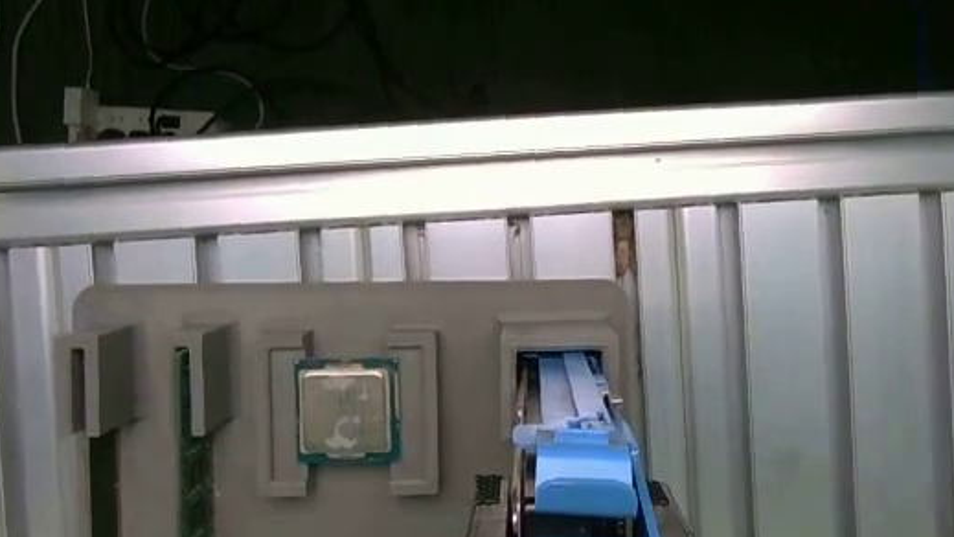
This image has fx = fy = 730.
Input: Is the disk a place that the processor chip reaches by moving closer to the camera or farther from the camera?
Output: closer
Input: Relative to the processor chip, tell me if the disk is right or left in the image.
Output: right
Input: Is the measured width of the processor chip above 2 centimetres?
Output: yes
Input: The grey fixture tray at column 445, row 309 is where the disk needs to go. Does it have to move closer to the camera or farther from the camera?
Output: farther
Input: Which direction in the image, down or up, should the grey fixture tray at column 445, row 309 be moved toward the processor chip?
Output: down
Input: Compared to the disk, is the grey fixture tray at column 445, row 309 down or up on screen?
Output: up
